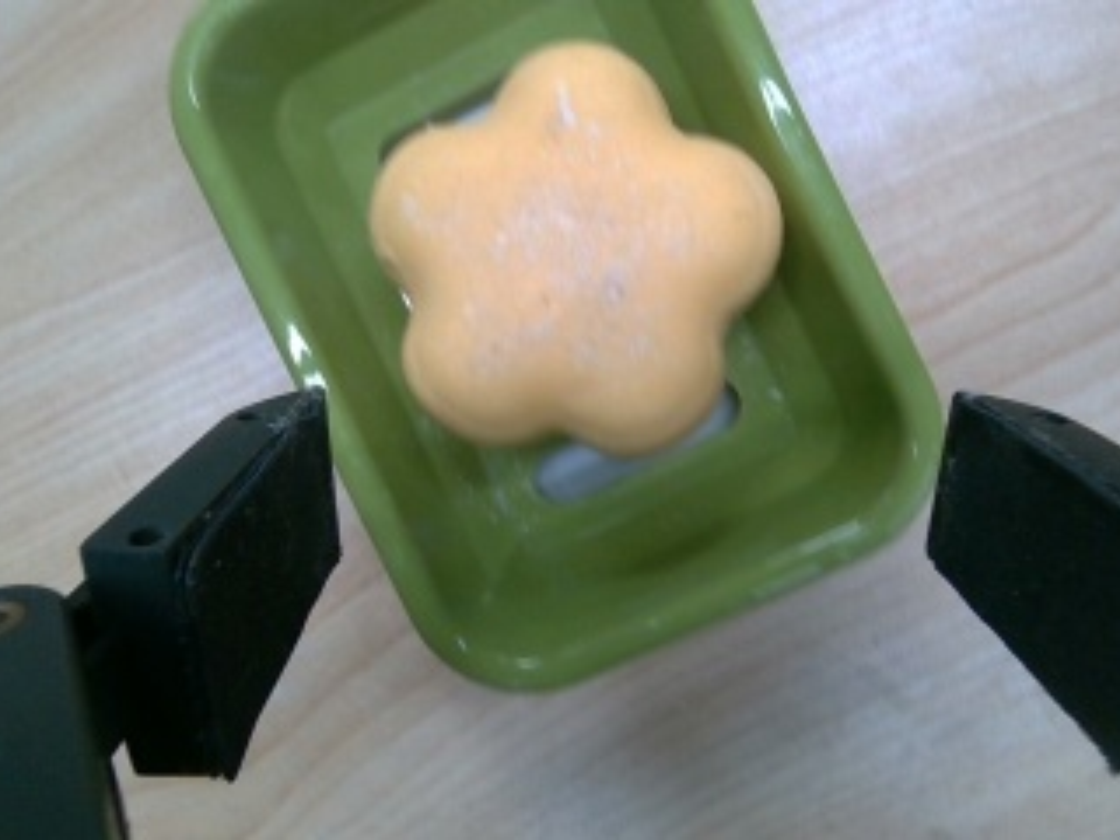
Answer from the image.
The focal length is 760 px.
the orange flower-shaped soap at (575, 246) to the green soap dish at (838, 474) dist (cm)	6.3
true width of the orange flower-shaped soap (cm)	6.4
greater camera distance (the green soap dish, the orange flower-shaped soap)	green soap dish
